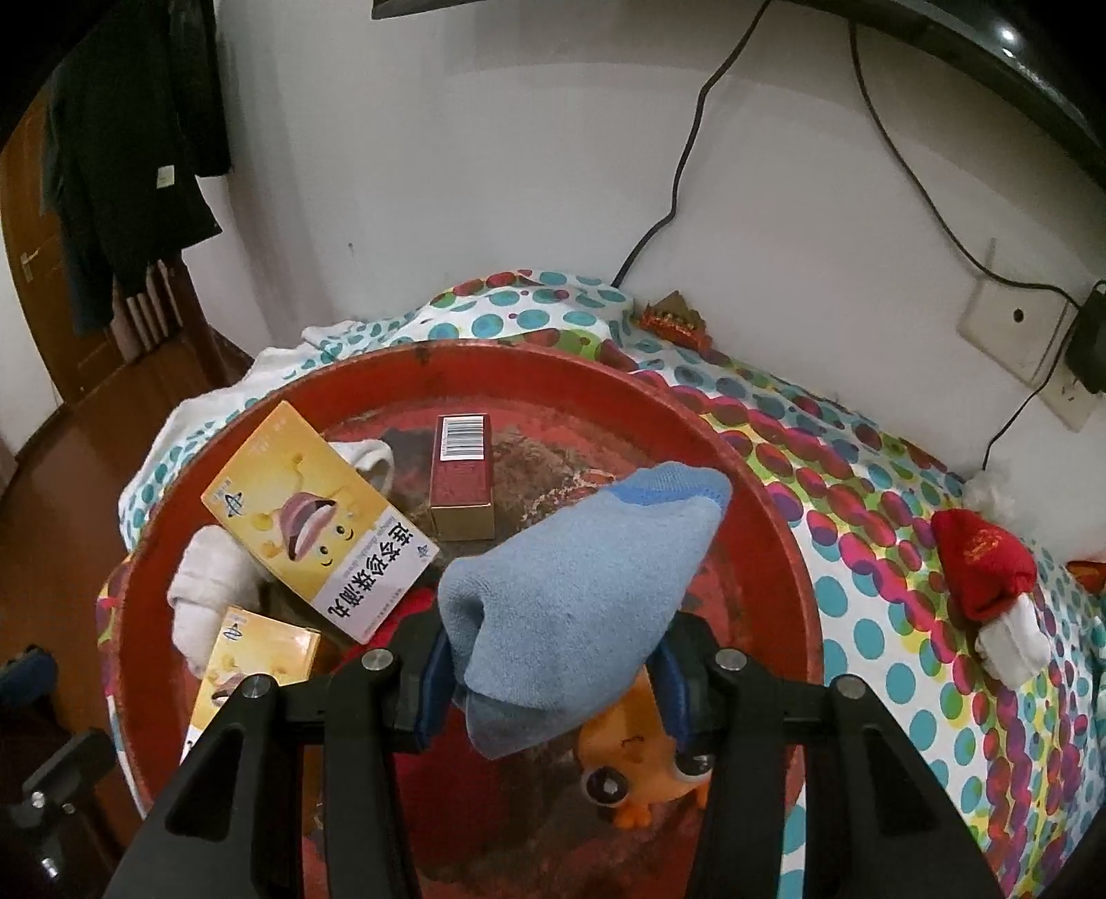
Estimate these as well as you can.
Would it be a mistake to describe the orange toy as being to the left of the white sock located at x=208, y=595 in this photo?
yes
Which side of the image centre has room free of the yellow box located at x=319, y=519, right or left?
right
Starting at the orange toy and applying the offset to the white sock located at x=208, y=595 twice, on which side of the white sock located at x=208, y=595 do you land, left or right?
left
